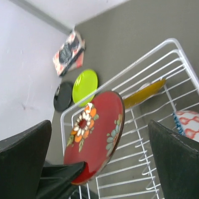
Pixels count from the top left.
(1) left or right for the yellow plate at 144,93
Solution: Right
(2) Give the along-axis distance from the fingertip plane to the yellow plate at 144,93.
Solution: 6 inches
